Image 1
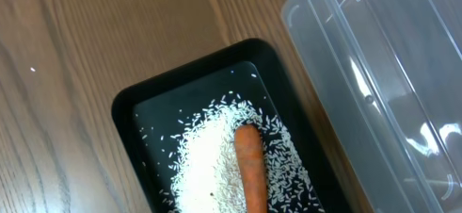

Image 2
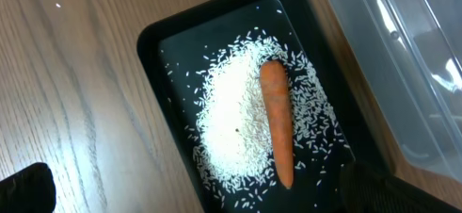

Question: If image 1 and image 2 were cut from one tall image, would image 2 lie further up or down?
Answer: down

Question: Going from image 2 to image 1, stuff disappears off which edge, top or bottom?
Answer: bottom

